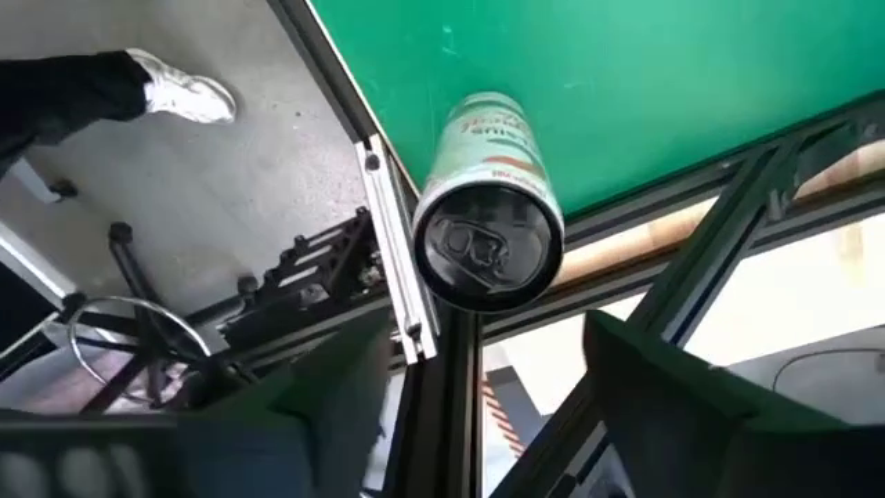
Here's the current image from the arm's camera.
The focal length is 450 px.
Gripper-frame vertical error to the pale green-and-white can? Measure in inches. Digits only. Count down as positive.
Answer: -0.4
